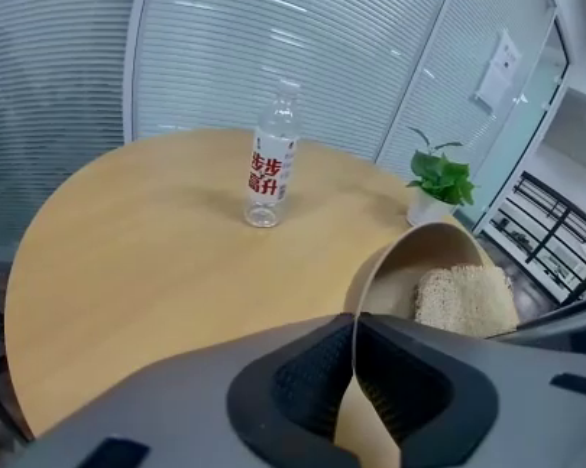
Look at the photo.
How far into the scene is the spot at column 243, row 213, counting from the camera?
approx. 39.7 cm

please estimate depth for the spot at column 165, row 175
approx. 43.3 cm

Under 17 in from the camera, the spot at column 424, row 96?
nope

